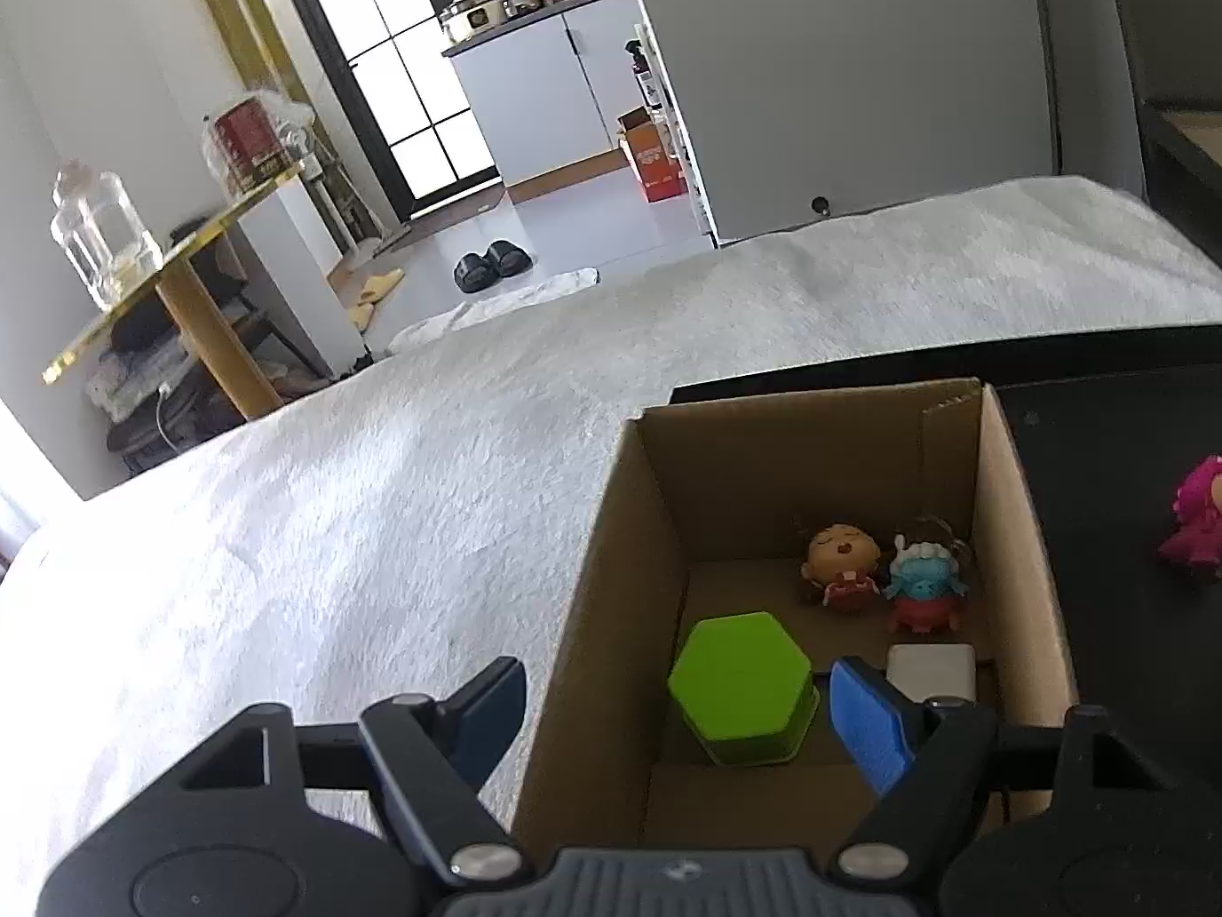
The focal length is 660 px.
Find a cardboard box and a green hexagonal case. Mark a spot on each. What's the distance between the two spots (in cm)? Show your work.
Cardboard box: pixel (616, 532), depth ≈ 23.9 cm
Green hexagonal case: pixel (742, 684), depth ≈ 21.8 cm
Gap across the image ≈ 6.7 cm
Depth gap = 23.9 − 21.8 = 2.1 cm
Straight-line distance = √(gap across the image² + depth gap²) = √(6.7² + 2.1²) = 7.0 cm
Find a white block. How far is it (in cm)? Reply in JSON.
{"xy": [930, 671], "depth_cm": 22.8}
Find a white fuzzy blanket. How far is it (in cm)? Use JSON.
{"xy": [334, 497], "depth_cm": 50.1}
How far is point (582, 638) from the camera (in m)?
0.203
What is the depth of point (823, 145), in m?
1.291
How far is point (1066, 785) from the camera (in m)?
0.068
